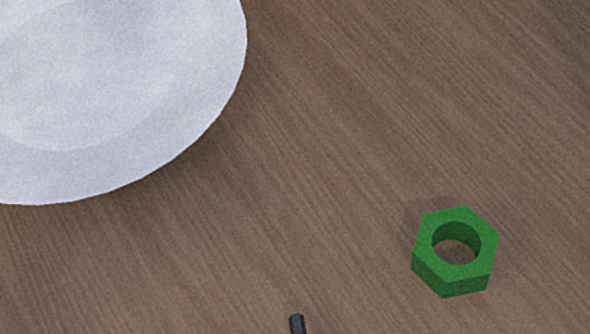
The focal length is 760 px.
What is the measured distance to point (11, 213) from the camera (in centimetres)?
42.5

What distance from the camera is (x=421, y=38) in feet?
1.551

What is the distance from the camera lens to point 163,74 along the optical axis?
1.531ft

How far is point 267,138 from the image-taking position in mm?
440

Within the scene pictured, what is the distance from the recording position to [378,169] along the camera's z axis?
0.423 m

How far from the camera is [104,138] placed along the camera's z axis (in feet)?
1.456

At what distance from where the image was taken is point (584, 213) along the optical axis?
0.399 meters

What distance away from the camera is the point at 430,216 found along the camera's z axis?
0.382 meters

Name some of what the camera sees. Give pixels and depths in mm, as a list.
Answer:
- plate (69,68): 475 mm
- nut (463,232): 387 mm
